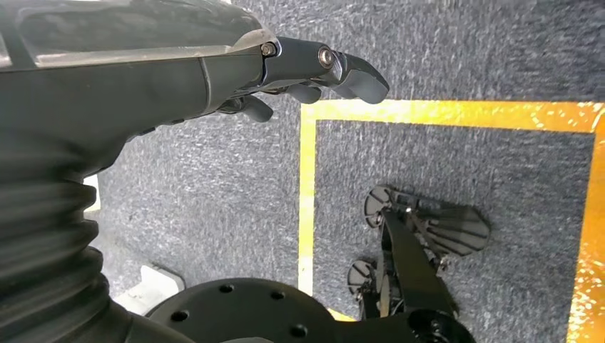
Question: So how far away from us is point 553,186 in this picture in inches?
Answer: 22.5 inches.

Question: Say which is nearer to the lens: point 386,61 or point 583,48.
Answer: Point 583,48.

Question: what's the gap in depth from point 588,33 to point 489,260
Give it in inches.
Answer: 5.5 inches.

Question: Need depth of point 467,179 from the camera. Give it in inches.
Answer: 25.5 inches.

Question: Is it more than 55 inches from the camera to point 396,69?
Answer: No.

